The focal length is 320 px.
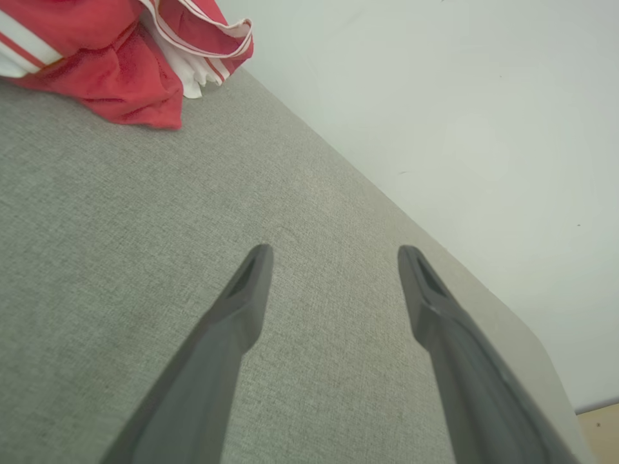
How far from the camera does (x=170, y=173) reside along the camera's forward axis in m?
0.217

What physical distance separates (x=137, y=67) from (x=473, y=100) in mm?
565

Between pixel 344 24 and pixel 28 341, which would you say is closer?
pixel 28 341

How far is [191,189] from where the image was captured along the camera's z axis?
0.221m

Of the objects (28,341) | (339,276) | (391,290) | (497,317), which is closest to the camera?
(28,341)

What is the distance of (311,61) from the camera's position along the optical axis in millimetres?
572

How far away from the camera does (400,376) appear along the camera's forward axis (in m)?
0.249

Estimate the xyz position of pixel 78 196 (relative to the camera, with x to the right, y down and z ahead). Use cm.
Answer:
(-12.4, -1.9, 17.2)

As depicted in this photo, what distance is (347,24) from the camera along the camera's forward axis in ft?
1.746

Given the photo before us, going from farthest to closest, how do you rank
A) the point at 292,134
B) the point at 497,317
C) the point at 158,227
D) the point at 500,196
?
the point at 500,196 → the point at 497,317 → the point at 292,134 → the point at 158,227

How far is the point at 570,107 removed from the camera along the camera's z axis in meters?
0.551

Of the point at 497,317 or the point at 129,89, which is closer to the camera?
the point at 129,89

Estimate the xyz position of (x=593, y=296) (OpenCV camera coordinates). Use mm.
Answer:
(777, 174, 789)

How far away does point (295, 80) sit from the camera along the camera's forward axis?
59.4 cm

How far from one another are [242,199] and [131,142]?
0.081 metres

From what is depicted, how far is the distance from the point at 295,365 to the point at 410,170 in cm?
56.2

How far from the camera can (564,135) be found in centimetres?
57.8

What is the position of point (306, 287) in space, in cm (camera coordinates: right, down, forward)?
(-0.2, 4.2, 23.6)

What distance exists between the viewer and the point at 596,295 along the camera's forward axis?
0.785 meters

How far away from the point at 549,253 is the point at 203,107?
83.8 cm

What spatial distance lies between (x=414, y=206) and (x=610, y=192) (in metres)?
0.418

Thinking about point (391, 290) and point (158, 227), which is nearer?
point (158, 227)

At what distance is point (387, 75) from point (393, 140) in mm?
122
